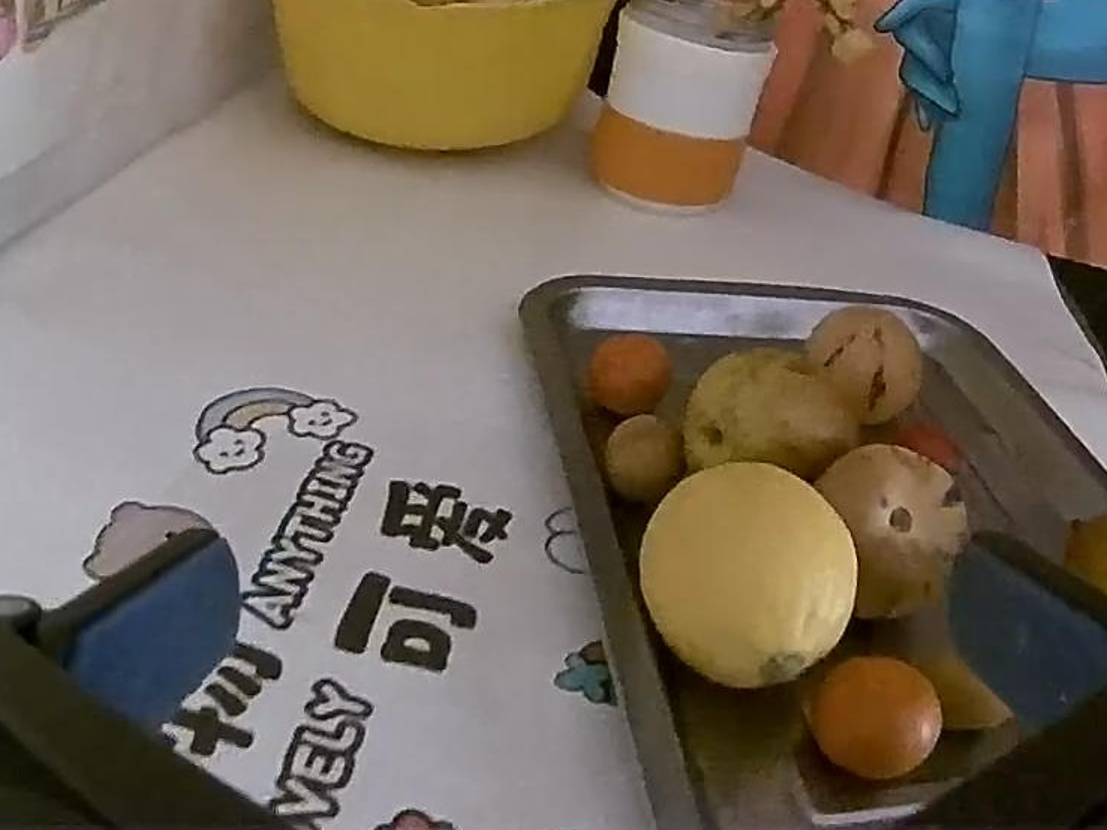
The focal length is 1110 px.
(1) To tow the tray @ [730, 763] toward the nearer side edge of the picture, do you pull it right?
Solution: yes
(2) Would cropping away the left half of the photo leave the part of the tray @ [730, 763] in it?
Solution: yes
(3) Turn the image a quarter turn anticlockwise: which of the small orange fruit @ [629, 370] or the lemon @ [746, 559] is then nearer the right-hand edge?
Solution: the lemon
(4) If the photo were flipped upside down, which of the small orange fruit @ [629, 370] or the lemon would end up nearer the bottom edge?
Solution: the small orange fruit
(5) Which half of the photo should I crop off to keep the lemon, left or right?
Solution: left
